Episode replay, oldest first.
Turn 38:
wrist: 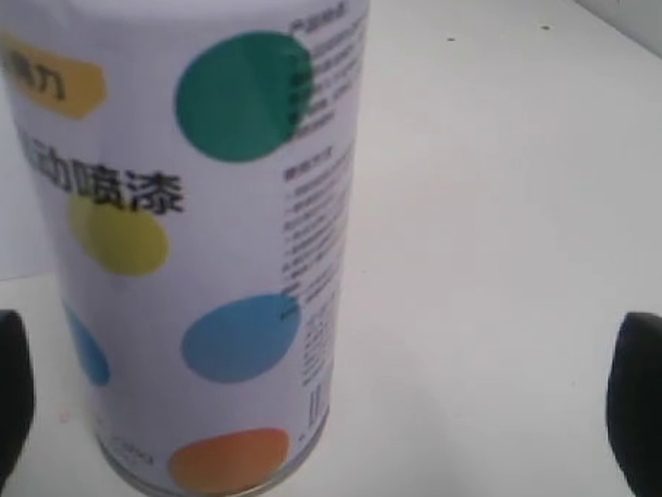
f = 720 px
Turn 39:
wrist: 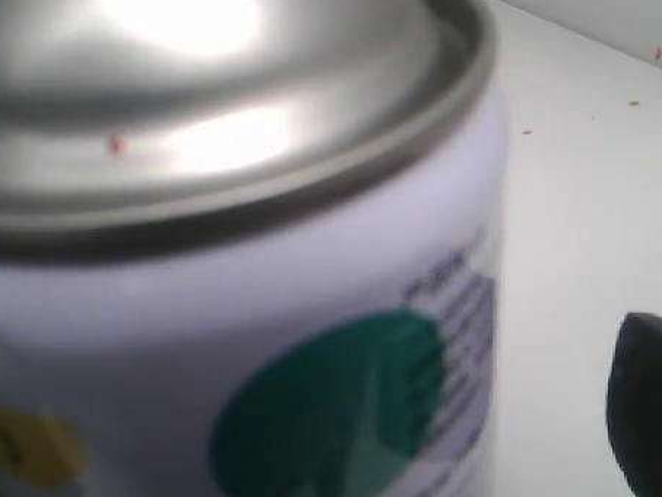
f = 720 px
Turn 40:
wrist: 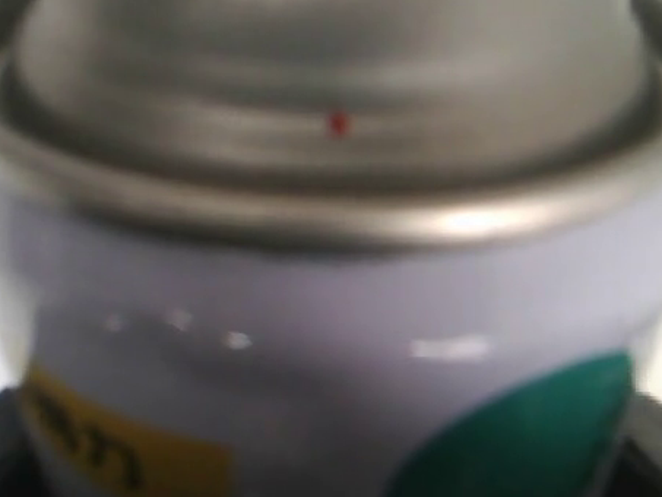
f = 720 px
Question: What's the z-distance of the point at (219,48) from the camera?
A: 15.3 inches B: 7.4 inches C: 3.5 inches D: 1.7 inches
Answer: B

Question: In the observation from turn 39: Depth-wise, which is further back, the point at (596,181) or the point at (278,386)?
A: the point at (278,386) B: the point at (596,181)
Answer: B

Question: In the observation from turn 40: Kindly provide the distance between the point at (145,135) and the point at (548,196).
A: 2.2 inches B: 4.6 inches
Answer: B

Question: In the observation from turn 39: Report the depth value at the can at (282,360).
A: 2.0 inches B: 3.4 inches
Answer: A

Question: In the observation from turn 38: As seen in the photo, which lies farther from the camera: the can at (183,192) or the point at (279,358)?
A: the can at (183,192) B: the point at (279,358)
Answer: B

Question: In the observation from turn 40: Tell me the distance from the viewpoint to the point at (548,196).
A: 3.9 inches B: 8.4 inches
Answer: B

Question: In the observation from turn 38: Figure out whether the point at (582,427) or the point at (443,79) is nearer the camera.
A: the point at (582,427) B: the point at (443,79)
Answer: A

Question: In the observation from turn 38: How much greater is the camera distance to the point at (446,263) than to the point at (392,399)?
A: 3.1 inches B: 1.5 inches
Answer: B

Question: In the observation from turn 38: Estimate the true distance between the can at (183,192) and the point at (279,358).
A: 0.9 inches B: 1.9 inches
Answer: B

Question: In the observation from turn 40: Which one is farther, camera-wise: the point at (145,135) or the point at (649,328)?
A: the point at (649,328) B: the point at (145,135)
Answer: A

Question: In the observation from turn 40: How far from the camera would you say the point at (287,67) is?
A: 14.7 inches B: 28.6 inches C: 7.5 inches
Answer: C

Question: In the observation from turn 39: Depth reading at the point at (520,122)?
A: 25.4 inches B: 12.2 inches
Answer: B

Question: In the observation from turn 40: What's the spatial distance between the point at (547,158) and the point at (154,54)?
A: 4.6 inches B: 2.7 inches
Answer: A

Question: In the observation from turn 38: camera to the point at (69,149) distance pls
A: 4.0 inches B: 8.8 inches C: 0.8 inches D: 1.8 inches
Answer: A

